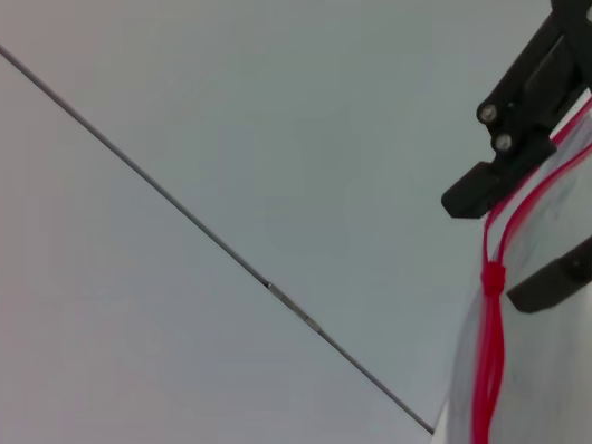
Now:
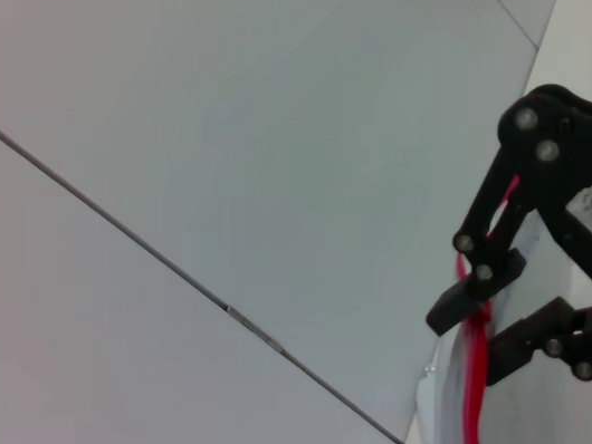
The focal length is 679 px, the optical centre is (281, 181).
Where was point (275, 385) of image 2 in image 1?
[311, 364]
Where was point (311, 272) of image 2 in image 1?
[350, 255]
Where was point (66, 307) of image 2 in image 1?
[114, 272]
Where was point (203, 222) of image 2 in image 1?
[248, 198]
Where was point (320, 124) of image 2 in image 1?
[365, 108]
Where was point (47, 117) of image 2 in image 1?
[103, 86]
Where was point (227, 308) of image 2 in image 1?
[268, 284]
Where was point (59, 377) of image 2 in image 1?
[105, 340]
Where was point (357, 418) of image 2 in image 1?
[390, 403]
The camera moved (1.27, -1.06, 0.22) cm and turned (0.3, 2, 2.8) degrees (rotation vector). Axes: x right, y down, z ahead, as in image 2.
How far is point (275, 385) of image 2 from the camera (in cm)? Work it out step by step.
Match in image 1: (311, 364)
Lens distortion: small
Corrected for the turn = (311, 364) rotated by (-0.3, -2, -2.8) degrees = (296, 366)
Parallax in x = 296 - 275 = 21 px
Pixels from centre = 296 - 281 = 15 px
Depth = (focal length * move right - pixels from centre * move ahead) / parallax = (679 * 1.27 - 15 * 0.22) / 21 = (862.33 - 3.3) / 21 = 859.03 / 21 = 40.9 cm
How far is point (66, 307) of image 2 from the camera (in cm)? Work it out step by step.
Match in image 1: (114, 272)
Lens distortion: small
Corrected for the turn = (114, 272) rotated by (-0.3, -2, -2.8) degrees = (93, 285)
Parallax in x = 93 - 66 = 27 px
Pixels from centre = 93 - 281 = -188 px
Depth = (focal length * move right - pixels from centre * move ahead) / parallax = (679 * 1.27 - (-188) * 0.22) / 27 = (862.33 - (-41.36)) / 27 = 903.69 / 27 = 33.5 cm
